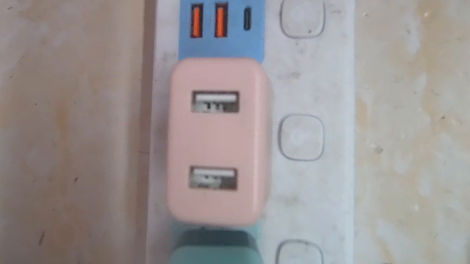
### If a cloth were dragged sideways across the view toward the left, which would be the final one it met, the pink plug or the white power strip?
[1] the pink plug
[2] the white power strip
1

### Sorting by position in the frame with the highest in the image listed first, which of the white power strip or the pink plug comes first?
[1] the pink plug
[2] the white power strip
2

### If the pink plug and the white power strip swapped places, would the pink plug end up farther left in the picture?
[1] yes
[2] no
2

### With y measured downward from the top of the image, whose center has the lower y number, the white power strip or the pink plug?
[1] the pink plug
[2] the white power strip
2

